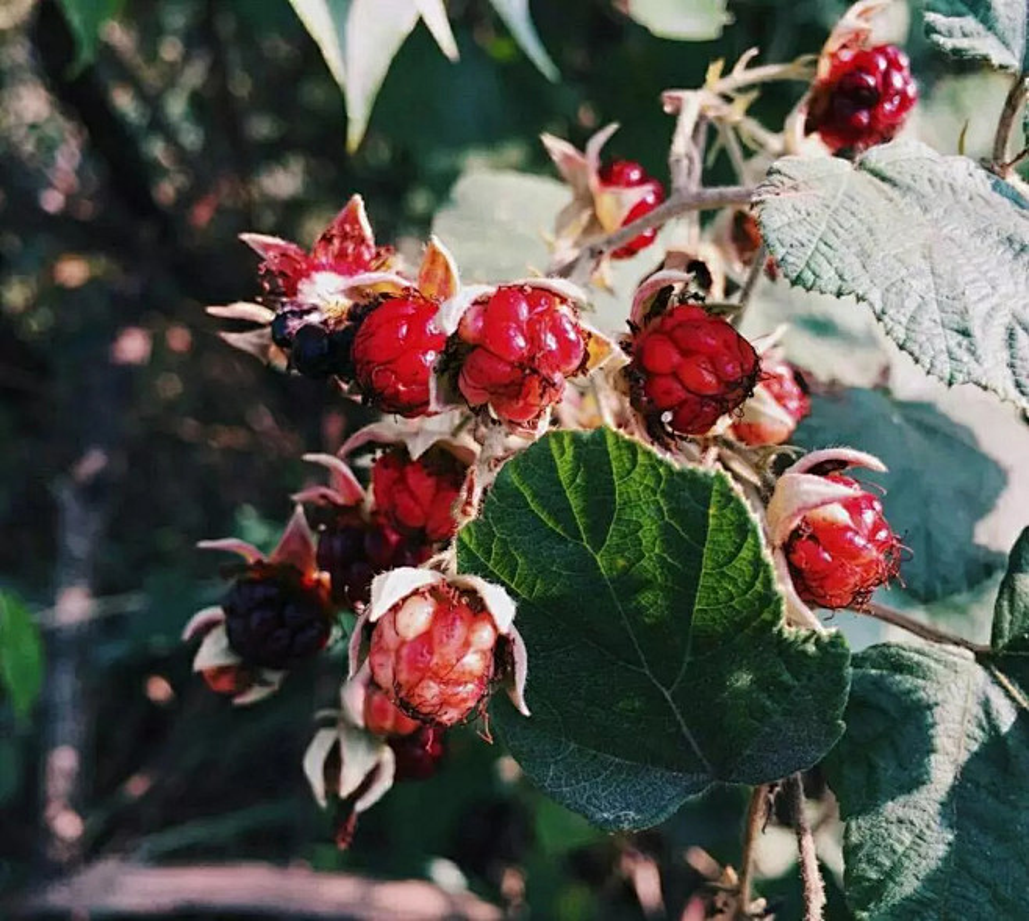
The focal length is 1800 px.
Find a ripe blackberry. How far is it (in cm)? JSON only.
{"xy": [862, 97], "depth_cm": 20.9}
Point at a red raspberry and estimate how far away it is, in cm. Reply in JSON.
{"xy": [435, 654], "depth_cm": 16.3}
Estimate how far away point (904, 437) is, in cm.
23.4
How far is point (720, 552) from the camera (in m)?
0.165
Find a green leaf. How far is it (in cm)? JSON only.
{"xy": [646, 630], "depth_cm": 17.4}
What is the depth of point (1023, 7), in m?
0.202
